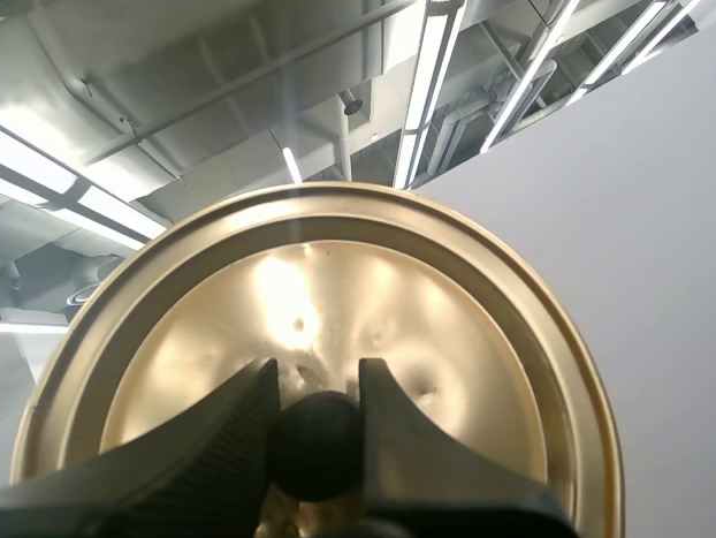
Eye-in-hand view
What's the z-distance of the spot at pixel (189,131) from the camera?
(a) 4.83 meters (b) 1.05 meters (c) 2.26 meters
c

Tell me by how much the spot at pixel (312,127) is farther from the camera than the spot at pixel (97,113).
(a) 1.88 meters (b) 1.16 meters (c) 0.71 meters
b

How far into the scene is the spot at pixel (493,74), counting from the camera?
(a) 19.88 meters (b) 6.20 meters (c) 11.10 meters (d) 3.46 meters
d

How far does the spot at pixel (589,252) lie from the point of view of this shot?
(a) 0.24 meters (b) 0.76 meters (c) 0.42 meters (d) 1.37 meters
c

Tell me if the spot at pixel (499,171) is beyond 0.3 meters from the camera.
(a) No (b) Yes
b

